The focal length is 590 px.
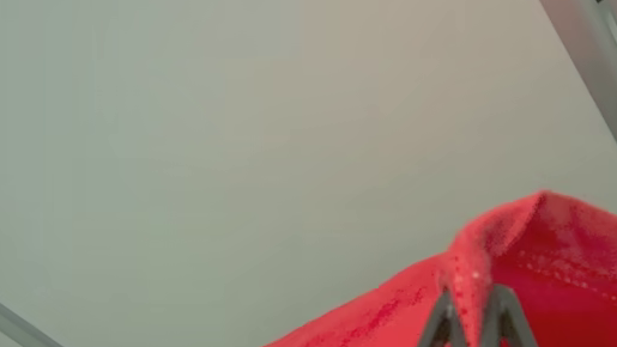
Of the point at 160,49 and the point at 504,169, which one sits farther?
the point at 160,49

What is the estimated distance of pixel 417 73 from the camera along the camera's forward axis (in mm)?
546

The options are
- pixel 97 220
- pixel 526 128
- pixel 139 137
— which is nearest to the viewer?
pixel 526 128

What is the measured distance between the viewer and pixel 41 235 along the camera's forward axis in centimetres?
90.4

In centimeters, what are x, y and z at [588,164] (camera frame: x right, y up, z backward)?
(26.2, 1.2, -52.4)

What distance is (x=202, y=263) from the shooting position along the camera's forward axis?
0.817 meters

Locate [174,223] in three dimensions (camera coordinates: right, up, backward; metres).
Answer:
(-0.161, -0.064, -0.790)

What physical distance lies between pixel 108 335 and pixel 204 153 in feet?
1.500

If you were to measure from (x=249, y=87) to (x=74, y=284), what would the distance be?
1.606ft

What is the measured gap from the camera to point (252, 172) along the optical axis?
27.27 inches

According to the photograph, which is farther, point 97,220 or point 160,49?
point 97,220

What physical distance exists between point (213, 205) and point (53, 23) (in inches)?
9.39

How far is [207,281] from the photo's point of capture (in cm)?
83.4

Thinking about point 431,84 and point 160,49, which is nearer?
point 431,84

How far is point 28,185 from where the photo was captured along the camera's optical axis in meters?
0.850

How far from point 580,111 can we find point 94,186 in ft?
1.915

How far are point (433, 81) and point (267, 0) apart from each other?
0.161 meters

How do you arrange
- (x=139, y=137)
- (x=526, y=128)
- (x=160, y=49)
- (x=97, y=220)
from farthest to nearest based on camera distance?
1. (x=97, y=220)
2. (x=139, y=137)
3. (x=160, y=49)
4. (x=526, y=128)

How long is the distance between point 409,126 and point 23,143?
0.479 meters

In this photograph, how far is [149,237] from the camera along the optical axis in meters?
0.825

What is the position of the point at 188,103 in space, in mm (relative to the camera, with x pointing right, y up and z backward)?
(-117, 69, -671)

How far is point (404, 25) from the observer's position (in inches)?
20.76

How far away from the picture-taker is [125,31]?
2.132 ft
